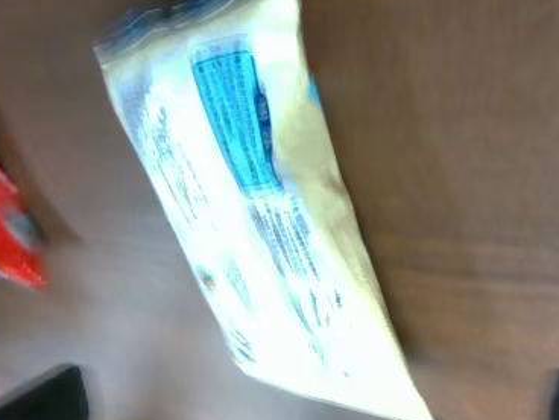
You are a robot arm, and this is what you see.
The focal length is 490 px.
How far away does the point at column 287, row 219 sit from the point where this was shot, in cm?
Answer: 21.0
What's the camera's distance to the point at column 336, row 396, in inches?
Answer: 10.1
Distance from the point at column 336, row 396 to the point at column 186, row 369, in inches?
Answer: 7.2
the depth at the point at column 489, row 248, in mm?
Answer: 213
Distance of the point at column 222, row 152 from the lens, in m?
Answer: 0.215
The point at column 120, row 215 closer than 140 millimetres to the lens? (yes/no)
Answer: no
